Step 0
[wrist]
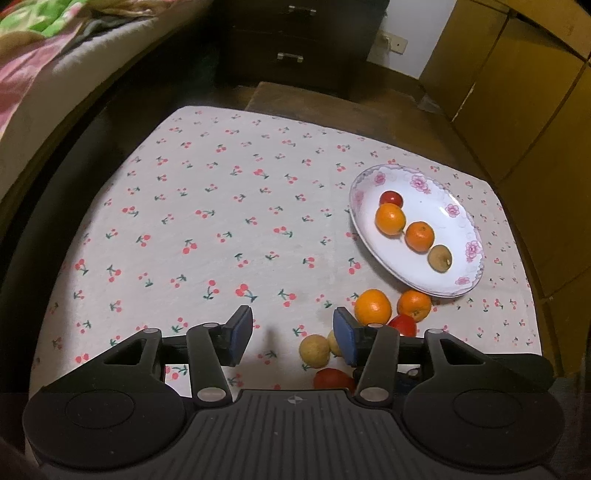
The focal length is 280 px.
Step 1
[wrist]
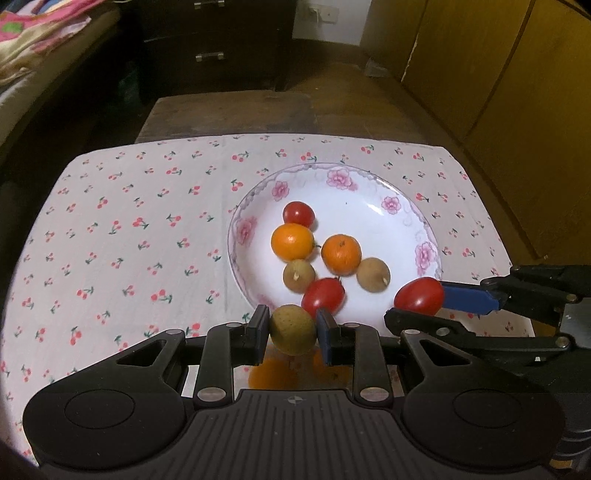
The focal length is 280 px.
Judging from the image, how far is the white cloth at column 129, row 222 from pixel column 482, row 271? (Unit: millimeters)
389
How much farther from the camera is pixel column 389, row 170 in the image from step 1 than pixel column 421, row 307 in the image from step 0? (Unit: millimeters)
92
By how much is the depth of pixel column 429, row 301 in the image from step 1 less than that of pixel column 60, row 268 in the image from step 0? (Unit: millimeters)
48
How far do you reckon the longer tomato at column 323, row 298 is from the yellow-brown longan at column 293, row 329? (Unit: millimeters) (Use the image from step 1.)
63
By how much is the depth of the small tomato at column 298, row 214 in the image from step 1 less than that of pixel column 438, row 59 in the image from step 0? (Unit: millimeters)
763
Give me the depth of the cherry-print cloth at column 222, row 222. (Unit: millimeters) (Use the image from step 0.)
269
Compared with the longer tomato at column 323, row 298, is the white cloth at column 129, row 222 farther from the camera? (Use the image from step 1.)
Yes
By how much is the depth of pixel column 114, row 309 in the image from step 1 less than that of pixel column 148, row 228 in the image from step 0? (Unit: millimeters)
45
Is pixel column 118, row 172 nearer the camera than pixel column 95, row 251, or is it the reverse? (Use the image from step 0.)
pixel column 95, row 251
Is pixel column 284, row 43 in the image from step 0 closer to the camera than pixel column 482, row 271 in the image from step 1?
No
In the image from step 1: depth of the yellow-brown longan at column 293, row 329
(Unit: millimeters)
141
